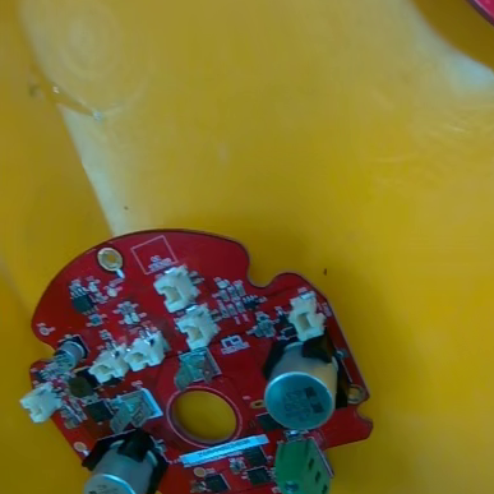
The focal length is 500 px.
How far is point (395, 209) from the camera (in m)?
0.121
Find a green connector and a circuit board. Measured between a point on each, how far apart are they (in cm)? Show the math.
Green connector: pixel (303, 475), depth ≈ 12.7 cm
Circuit board: pixel (143, 324), depth ≈ 12.8 cm
Gap across the image ≈ 5.6 cm
Depth gap = 12.8 - 12.7 = 0.1 cm
Total distance = √(gap across the image² + depth gap²) = √(5.6² + 0.1²) = 5.6 cm
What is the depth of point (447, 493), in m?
0.139
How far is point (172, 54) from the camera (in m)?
0.120
